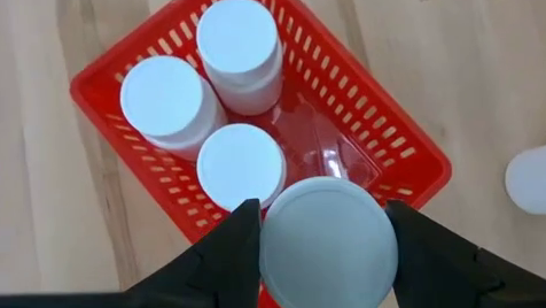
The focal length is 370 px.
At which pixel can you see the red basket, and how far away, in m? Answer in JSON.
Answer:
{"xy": [412, 166], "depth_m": 0.186}

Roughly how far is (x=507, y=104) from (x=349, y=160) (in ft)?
0.360

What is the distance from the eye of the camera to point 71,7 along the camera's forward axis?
0.243m

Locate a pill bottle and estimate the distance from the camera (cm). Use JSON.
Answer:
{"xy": [328, 251], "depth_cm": 9.1}

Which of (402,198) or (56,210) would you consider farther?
(56,210)

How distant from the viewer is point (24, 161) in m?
0.230

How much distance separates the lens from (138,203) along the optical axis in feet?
0.740

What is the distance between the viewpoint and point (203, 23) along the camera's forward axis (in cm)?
16.3

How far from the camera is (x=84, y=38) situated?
0.240 m

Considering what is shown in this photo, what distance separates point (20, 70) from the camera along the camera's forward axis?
238mm

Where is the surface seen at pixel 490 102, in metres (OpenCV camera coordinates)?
(0.139, -0.033, 0.230)

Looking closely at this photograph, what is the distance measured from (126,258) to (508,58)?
270mm

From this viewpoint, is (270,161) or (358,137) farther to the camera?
(358,137)

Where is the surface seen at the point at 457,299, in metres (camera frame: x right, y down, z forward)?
(0.033, 0.026, 0.066)

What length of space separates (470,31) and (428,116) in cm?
6.6

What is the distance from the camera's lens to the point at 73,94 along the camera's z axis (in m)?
0.175

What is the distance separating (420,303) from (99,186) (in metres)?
0.201

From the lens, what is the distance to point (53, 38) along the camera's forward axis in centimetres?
24.1
